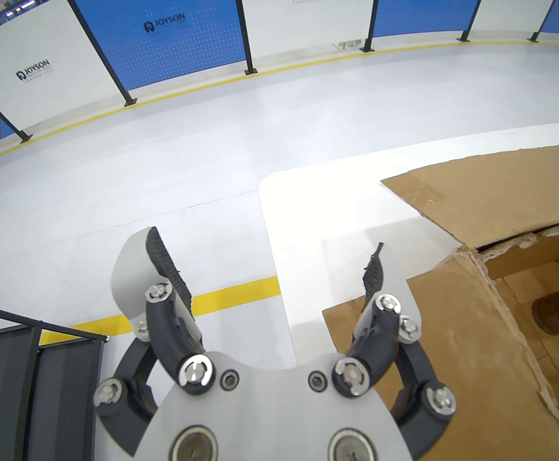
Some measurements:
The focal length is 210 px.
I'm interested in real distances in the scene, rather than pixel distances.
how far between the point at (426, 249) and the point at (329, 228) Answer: 0.5 ft
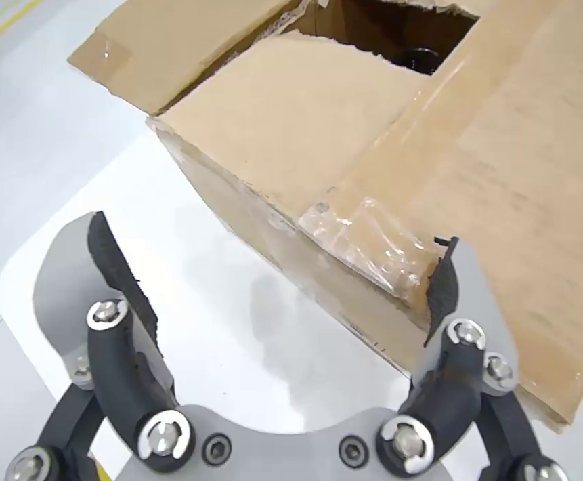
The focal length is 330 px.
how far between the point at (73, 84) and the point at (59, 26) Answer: 1.8 ft
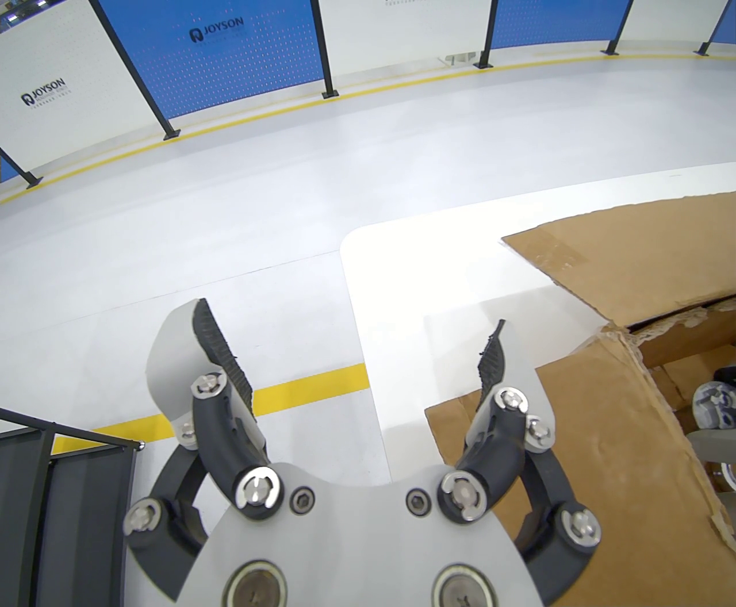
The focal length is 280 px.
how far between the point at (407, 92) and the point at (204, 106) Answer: 5.4 ft
